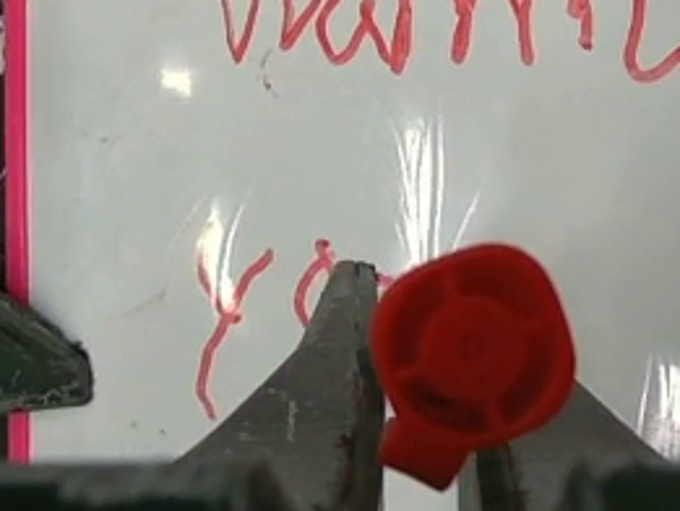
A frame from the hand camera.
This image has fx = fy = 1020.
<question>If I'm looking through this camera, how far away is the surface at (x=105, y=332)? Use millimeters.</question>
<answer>261 millimeters</answer>
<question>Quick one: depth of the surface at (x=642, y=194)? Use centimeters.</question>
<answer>19.8 centimeters</answer>
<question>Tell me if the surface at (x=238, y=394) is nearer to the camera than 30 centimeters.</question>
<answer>yes</answer>
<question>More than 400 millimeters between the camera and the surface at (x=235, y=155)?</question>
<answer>no</answer>
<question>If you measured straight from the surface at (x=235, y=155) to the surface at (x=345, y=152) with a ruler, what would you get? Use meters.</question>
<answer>0.028 meters</answer>
